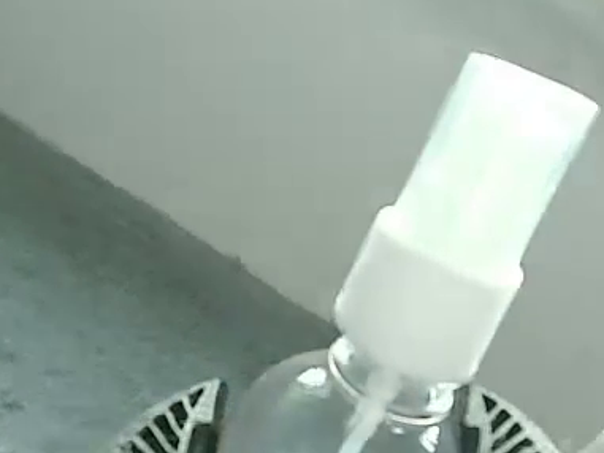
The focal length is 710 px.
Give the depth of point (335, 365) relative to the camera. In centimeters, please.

10.9 cm

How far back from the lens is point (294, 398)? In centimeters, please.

11.1 cm

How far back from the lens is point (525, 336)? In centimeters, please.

48.6 cm

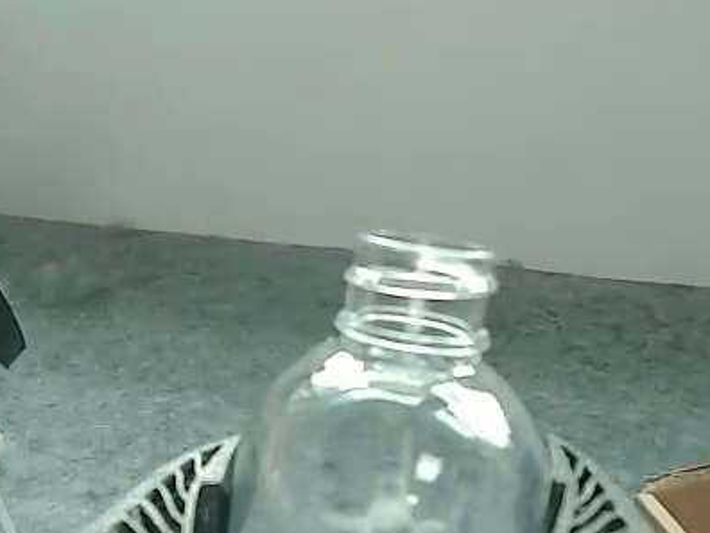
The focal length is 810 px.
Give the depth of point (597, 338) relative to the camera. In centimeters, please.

40.8 cm

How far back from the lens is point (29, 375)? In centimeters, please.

37.5 cm

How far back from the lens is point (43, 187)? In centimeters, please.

52.9 cm

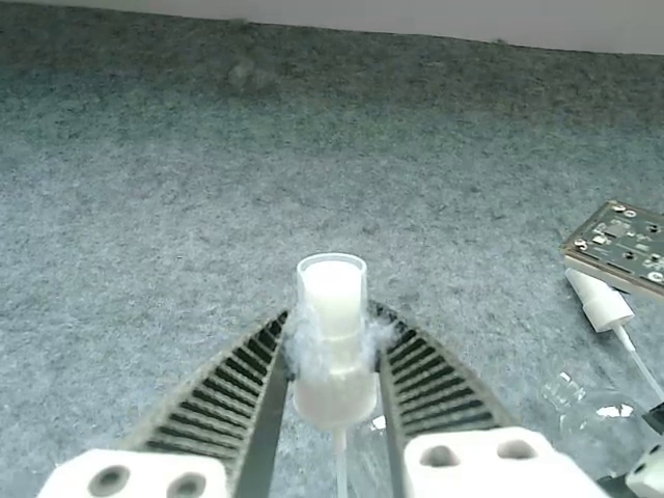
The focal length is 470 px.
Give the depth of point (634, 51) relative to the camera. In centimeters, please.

46.4 cm

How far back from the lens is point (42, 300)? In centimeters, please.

25.7 cm

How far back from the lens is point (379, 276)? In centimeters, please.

28.9 cm

